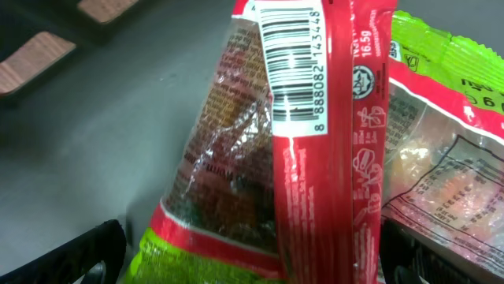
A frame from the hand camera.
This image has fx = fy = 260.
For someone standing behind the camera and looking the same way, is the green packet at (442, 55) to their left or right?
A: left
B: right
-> B
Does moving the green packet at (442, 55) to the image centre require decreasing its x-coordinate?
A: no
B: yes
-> B
